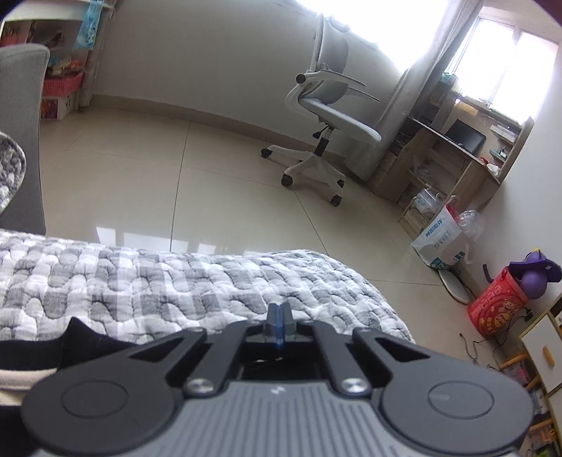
Q: Looking at this photo, what's the depth of the tiled floor at pixel (225,197)? No need to be exact.
A: 1.1 m
Q: Who's closer to the camera, pixel (273,25) or pixel (455,70)?
A: pixel (273,25)
Q: Camera-to-pixel (345,146) range? No need to be exact.
A: 2.1 m
Q: What is the distance between the camera and pixel (382,275)? No need to be exact.
A: 1.1 m
Q: I'd like the distance from the camera to pixel (249,139). No need to be exact.
A: 1.8 m
Q: Range to pixel (215,55)? No need to be exact.
A: 1.4 m
Q: If I'm looking through this camera, how far away is pixel (457,67)? No need to be exact.
A: 1.6 m
